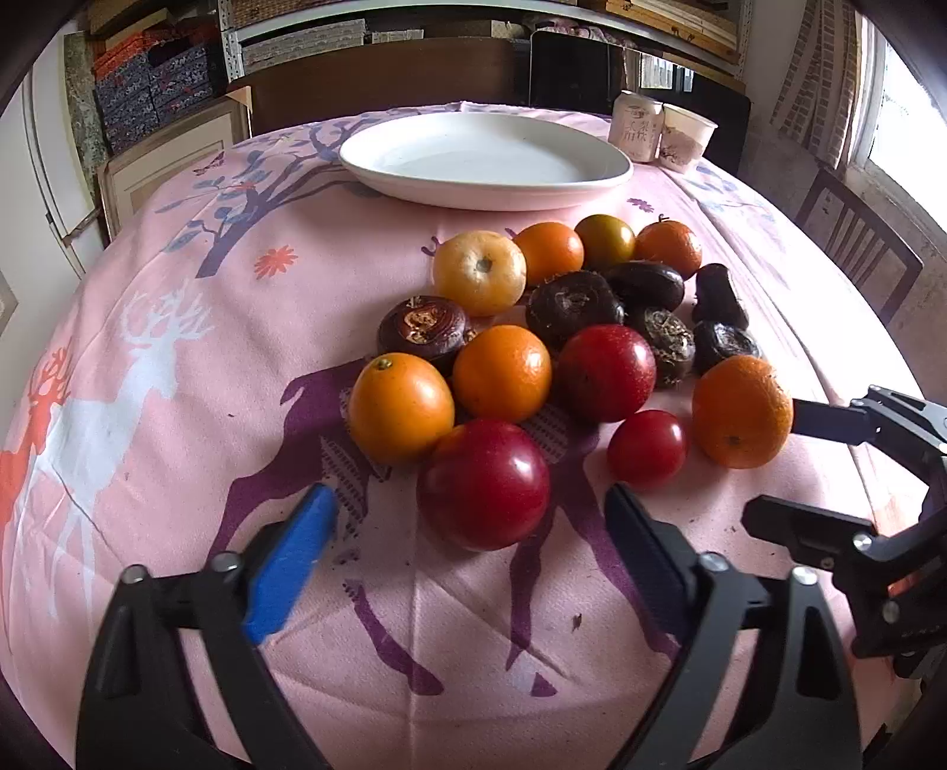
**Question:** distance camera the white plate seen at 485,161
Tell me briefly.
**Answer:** Approximately 0.294 m.

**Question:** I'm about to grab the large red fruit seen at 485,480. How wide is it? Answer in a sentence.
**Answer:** I'd estimate 0.038 m.

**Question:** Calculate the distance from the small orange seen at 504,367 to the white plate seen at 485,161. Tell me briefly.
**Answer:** Around 0.269 m.

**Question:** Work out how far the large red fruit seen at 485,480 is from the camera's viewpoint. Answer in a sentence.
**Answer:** It's about 0.094 m away.

